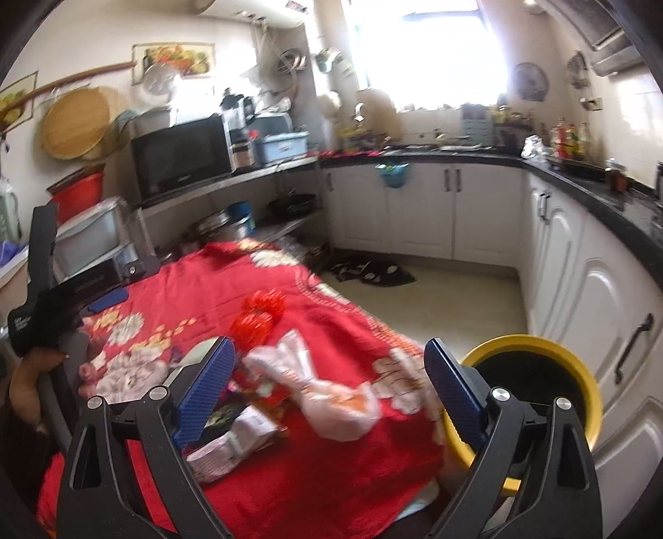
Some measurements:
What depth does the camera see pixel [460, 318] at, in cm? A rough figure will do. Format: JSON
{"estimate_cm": 113}
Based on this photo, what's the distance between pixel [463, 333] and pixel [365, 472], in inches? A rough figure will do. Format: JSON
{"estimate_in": 41}
